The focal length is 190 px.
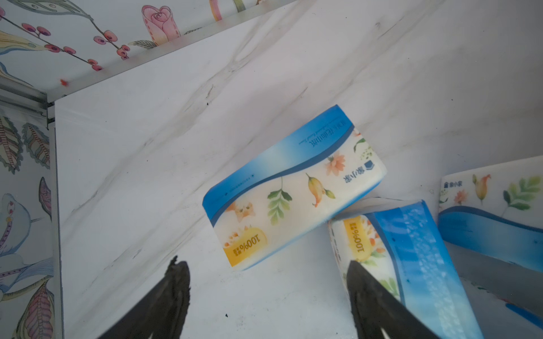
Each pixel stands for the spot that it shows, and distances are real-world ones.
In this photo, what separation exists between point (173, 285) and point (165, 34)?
35.7cm

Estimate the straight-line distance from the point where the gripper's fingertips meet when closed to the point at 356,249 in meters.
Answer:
0.068

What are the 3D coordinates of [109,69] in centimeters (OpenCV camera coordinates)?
(-27.7, -15.5, 33.0)

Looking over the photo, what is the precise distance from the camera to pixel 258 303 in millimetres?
219

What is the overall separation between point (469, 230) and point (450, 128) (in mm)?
106

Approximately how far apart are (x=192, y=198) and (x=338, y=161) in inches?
7.60

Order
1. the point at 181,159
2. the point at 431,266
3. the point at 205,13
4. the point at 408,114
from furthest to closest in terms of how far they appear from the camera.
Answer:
the point at 205,13
the point at 181,159
the point at 408,114
the point at 431,266

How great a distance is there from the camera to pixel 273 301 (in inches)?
8.52

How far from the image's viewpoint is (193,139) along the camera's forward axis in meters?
0.263

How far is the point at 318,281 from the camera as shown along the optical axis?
0.695 feet

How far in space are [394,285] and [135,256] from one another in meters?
0.291

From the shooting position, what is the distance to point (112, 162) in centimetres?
27.9

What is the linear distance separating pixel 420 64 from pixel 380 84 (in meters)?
0.051

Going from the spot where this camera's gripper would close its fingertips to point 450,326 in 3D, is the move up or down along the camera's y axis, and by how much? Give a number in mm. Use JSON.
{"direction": "down", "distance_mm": 41}

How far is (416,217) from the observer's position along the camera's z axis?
0.127m

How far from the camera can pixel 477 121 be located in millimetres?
209

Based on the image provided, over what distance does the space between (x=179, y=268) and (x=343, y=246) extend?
0.104 m

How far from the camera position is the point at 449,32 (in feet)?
0.745

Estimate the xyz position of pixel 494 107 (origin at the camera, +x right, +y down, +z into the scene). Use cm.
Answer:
(24.7, -5.9, 20.8)

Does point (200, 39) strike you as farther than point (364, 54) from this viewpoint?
Yes

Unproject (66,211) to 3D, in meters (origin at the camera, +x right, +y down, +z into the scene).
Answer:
(-0.298, 0.064, 0.280)

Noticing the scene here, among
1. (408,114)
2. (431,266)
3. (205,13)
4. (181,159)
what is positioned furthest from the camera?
(205,13)

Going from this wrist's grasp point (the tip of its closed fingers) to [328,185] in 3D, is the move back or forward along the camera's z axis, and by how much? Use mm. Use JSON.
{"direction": "forward", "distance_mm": 41}

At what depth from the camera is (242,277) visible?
8.89 inches

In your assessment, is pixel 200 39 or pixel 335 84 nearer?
pixel 335 84

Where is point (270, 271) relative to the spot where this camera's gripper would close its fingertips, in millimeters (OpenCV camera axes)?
(2, 65, 126)

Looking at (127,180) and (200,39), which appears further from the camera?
(200,39)
